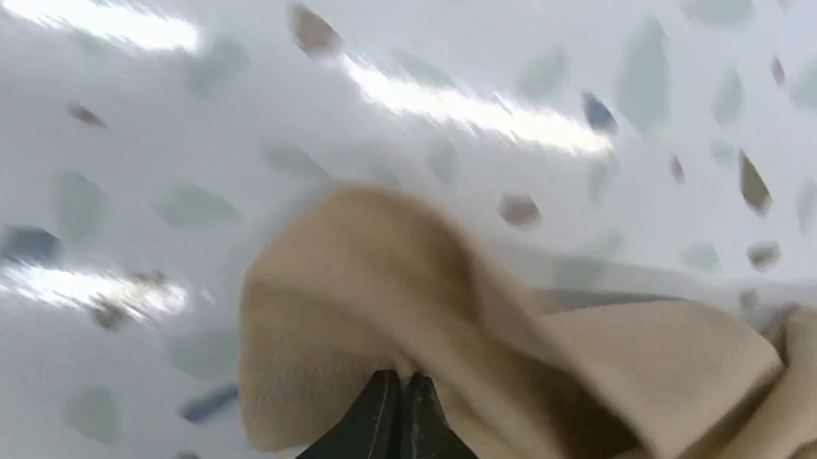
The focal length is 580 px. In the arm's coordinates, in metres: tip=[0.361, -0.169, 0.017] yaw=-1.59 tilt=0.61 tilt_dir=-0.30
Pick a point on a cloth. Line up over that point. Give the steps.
Cloth: pixel (658, 405)
Where the gripper would land: (399, 377)
Gap right in the picture ≈ 0.065 m
Gap up in the picture ≈ -0.005 m
Picture right, in the arm's axes = (cos(yaw), sin(yaw)) = (cos(-1.59), sin(-1.59)) = (-0.019, -1.000)
Picture up, in the arm's axes = (-sin(yaw), cos(yaw)) = (1.000, -0.019)
Move = gap right × picture right + gap up × picture up = 0.065 × (-0.019, -1.000) + (-0.005) × (1.000, -0.019) = (-0.006, -0.065) m
New position = tip + move = (0.361, -0.169) + (-0.006, -0.065) = (0.355, -0.234) m
Distance to move = √((-0.006)² + (-0.065)²) = 0.065 m
Lined up before the move (within 0.02 m)? 0.065 ≥ 0.02, so no
